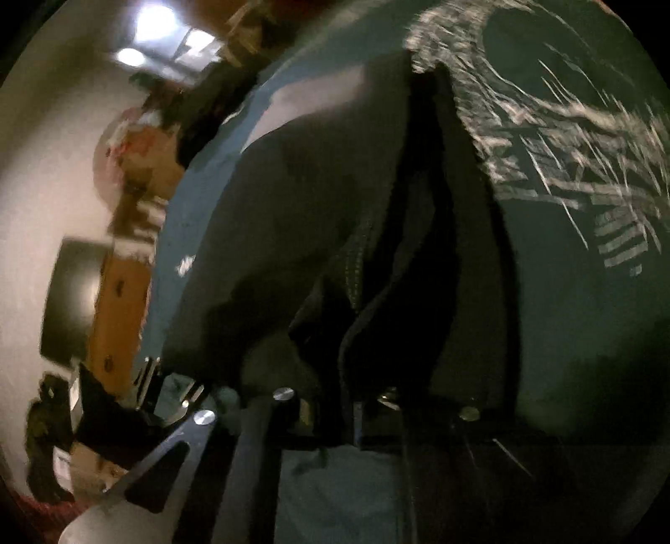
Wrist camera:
> Say the depth of the point at 132,169. (in centimetres)
123.1 cm.
> camera to the point at 281,86 distance pls
(in centimetres)
43.5 cm.
> Pick the nearer of the point at 163,288 and the point at 495,196.
The point at 495,196.
> What's the distance from my viewpoint to the point at 294,243, in centimetres?
15.4 cm.
> From where this photo was taken, how far away is the point at 506,223, in centimetres?
9.8 cm.
